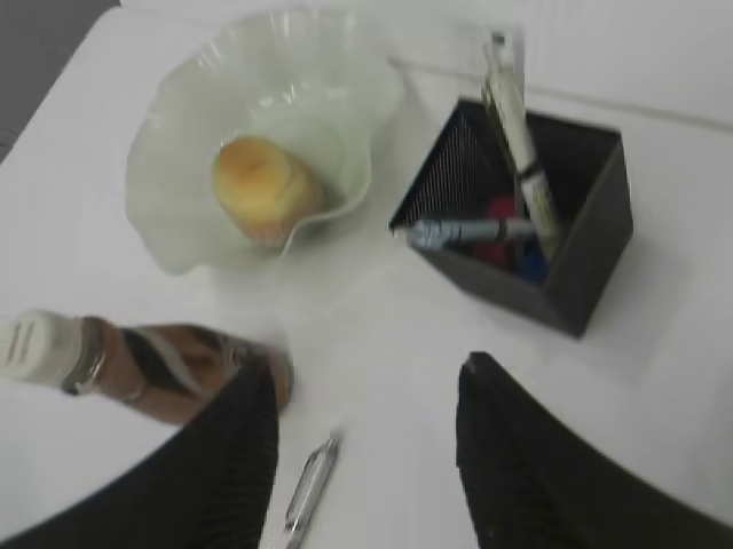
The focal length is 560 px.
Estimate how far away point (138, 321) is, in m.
0.445
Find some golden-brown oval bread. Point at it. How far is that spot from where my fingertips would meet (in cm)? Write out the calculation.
Where the fingertips would meet: at (363, 370), depth: about 12.1 cm
Golden-brown oval bread: at (266, 182), depth: about 33.2 cm
Forward = object depth - fingertip depth = 33.2 - 12.1 = 21.1 cm
Right of the fingertips: about -5.9 cm
Down from the fingertips: about -6.7 cm
Distance = sqrt(forward^2 + right^2 + down^2) = sqrt(21.1^2 + (-5.9)^2 + (-6.7)^2) = 22.9 cm
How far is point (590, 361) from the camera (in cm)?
29.0
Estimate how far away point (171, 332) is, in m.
0.293
